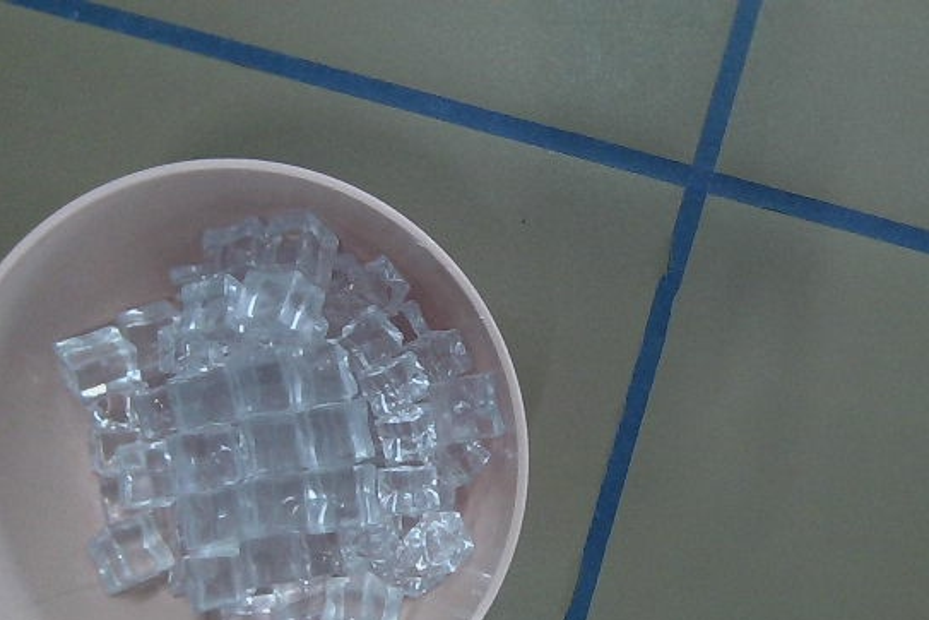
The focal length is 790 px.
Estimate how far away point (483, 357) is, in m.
0.285
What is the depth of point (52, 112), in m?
0.357
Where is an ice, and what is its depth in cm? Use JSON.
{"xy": [98, 360], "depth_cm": 31.0}
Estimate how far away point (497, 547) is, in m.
0.280
